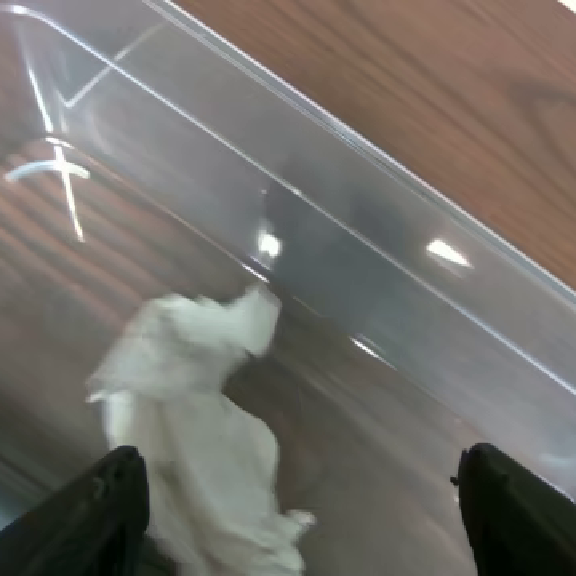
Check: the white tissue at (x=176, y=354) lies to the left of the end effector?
yes
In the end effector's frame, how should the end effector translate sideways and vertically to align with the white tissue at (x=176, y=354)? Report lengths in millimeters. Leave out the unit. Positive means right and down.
[-45, 34]
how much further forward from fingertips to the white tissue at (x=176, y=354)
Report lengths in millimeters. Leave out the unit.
91
